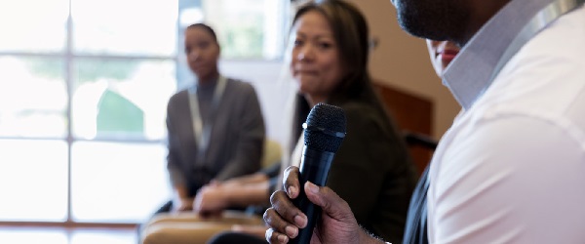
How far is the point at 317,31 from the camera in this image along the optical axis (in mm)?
2609

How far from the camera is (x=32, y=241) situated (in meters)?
5.95

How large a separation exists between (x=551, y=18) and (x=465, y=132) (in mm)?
196

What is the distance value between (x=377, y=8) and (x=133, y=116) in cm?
222

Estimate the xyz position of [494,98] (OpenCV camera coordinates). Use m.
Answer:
(0.21, -0.03, 0.87)

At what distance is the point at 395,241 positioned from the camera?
2.25 m

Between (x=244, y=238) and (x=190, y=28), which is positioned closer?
(x=244, y=238)

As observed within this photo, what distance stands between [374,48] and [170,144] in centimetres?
211

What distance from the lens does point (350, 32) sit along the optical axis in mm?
2543

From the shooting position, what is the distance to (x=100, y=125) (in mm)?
6613

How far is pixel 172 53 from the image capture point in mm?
6594

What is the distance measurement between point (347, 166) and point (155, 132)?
4679 millimetres

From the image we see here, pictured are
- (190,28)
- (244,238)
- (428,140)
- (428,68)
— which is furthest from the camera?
(428,68)

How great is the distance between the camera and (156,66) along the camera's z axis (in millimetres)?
6590

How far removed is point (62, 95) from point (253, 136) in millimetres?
3205

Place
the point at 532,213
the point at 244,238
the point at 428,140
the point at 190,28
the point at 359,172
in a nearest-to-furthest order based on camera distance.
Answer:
the point at 532,213
the point at 359,172
the point at 244,238
the point at 428,140
the point at 190,28

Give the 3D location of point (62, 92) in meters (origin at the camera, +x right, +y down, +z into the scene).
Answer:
(-1.83, -0.24, 6.56)

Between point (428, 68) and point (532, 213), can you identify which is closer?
point (532, 213)

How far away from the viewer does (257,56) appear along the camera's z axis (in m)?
6.66

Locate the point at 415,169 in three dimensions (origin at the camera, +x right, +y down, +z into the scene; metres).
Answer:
(0.36, 0.14, 2.39)

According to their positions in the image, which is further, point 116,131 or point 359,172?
point 116,131

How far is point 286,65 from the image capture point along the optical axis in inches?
128

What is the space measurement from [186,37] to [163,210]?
84cm
